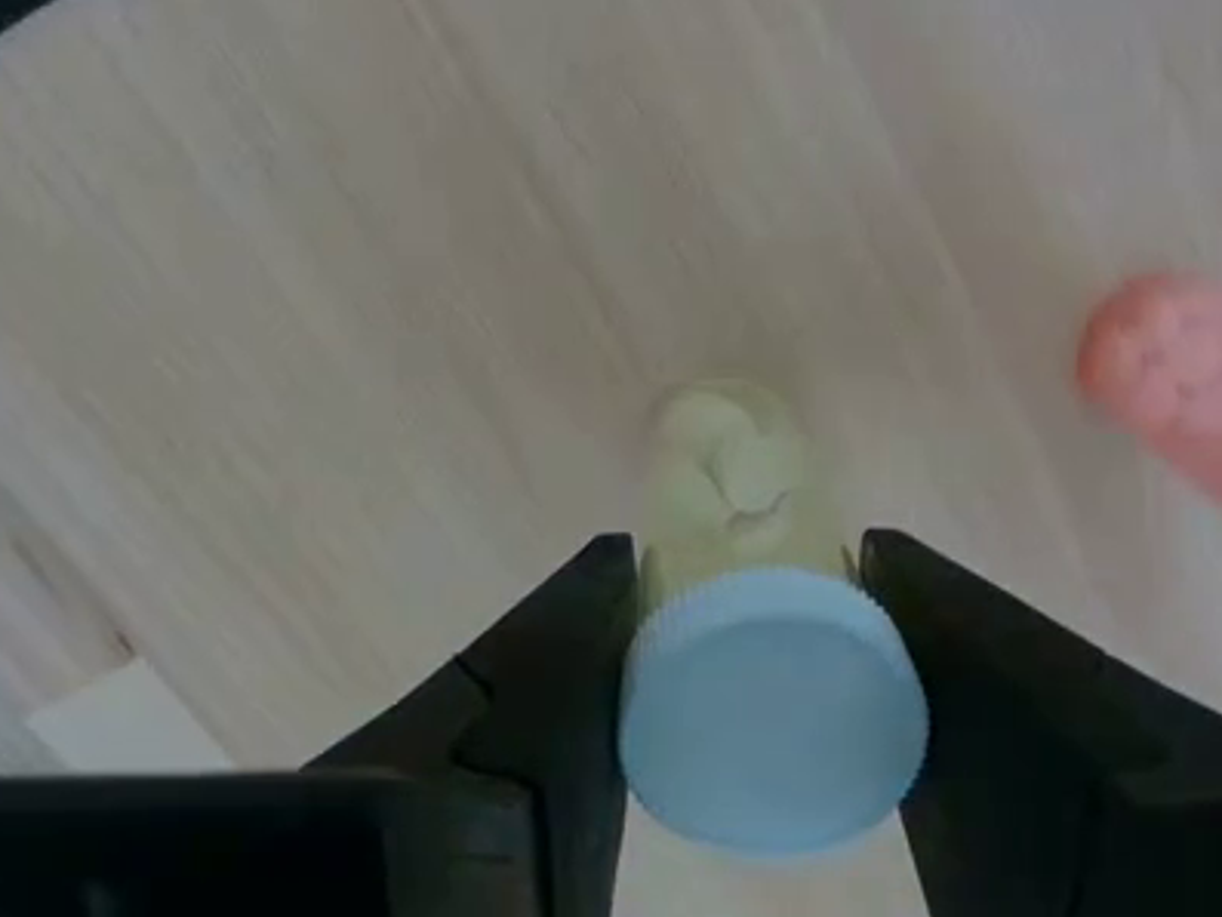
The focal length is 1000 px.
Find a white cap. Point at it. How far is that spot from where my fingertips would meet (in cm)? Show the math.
Where the fingertips would meet: pixel (744, 581), depth ≈ 11.0 cm
White cap: pixel (777, 718), depth ≈ 8.2 cm
Ahead = object depth - fingertip depth = 8.2 - 11.0 = -2.8 cm
Right of the fingertips ≈ 0.0 cm
Down from the fingertips ≈ 0.7 cm
Total distance = sqrt(ahead^2 + right^2 + down^2) = sqrt((-2.8)^2 + 0.0^2 + 0.7^2) = 2.9 cm
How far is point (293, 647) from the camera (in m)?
0.15
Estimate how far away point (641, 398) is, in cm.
13.9
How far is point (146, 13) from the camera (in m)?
0.12
